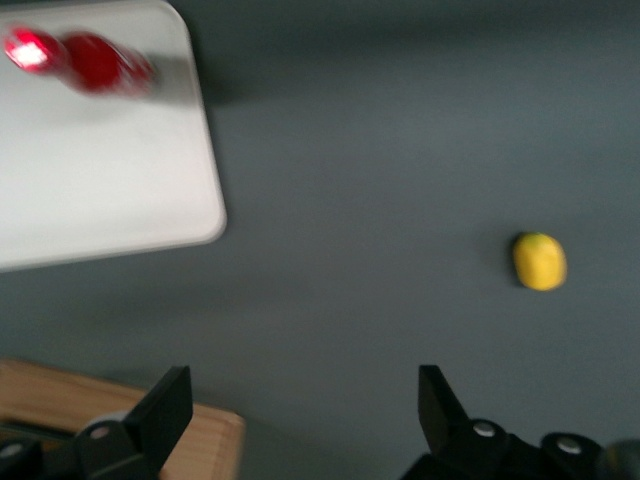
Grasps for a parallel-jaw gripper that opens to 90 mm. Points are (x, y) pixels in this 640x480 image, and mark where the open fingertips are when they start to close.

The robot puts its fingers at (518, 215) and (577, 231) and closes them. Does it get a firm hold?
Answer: No

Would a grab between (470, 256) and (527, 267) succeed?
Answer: No

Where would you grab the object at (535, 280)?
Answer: [[501, 263], [563, 250]]

